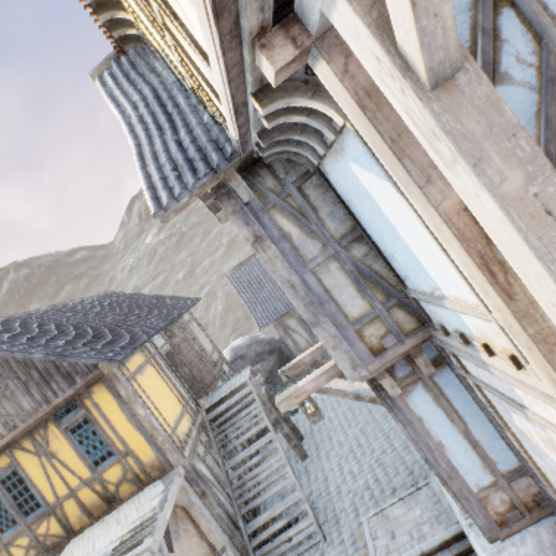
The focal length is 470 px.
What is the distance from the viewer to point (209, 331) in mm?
57930

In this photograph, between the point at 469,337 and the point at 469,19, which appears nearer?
the point at 469,19

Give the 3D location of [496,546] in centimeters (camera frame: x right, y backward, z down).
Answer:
(283, -659, 354)

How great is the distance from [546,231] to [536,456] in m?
4.43

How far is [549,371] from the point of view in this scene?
275cm

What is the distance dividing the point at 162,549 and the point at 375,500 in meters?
4.84

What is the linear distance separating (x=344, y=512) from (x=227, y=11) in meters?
11.3

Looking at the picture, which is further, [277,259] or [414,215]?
[277,259]

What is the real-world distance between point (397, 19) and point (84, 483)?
477 inches

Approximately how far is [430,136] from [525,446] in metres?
4.79

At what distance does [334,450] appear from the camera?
46.2ft

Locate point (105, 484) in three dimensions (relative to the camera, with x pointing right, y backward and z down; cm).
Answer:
(-424, -1107, 502)

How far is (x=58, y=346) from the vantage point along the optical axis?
10.7m

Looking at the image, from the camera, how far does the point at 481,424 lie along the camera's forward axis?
649cm

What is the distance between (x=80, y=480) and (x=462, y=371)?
31.2 ft

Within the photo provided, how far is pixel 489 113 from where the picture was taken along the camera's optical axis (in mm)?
1988

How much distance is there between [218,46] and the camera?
93.8 inches

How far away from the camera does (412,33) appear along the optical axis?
1.80 metres

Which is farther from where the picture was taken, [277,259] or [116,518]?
[116,518]

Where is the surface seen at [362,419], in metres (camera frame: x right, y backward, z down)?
(2.49, -14.75, 4.33)

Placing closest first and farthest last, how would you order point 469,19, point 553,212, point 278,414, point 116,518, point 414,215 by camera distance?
1. point 553,212
2. point 469,19
3. point 414,215
4. point 116,518
5. point 278,414

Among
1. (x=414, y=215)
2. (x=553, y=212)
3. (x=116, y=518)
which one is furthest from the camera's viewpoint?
(x=116, y=518)

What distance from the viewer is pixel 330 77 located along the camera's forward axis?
8.63 ft
